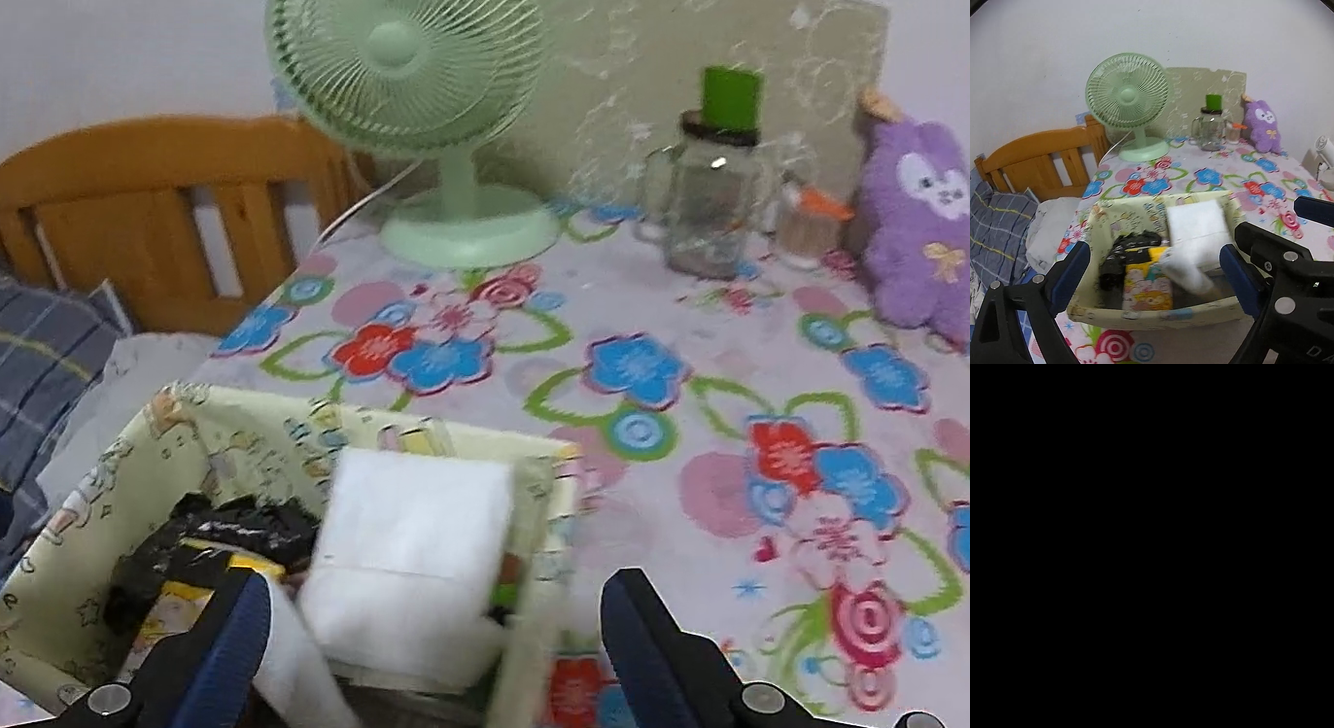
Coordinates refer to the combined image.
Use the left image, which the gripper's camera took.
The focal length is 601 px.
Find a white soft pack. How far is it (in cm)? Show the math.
Position in the image: (410, 538)
Edges: (394, 689), (417, 454)
Size in pixels = sqrt((417 - 394)^2 + (689 - 454)^2) = 236 px
Real size: about 8.5 cm
Distance from the camera = focal length * real size / size in pixels = 601 * 8.5 / 236 = 21.6 cm
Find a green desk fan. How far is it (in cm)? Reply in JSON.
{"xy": [410, 61], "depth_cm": 36.4}
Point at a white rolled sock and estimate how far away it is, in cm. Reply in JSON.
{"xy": [308, 684], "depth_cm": 18.0}
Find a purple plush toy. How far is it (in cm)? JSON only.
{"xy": [926, 235], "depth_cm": 38.2}
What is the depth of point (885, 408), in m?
0.35
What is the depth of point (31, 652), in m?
0.19
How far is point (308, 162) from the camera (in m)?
0.66
